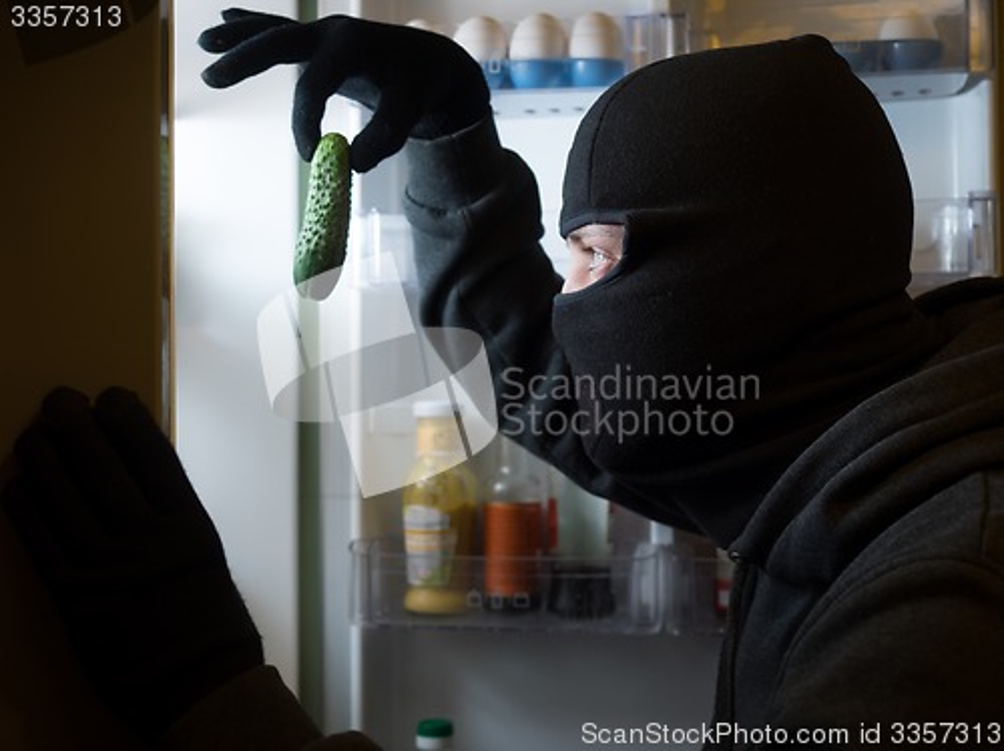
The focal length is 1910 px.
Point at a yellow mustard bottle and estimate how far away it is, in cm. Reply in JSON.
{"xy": [438, 515], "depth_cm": 164.8}
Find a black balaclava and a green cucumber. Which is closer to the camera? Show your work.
Black balaclava: pixel (735, 274), depth ~ 128.0 cm
Green cucumber: pixel (324, 219), depth ~ 116.0 cm
Comparison: 116.0 < 128.0
Closer to the camera: green cucumber
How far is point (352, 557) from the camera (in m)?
1.636
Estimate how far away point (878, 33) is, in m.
1.614
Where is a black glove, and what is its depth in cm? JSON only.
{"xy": [356, 73], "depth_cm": 126.5}
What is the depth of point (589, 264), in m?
1.353
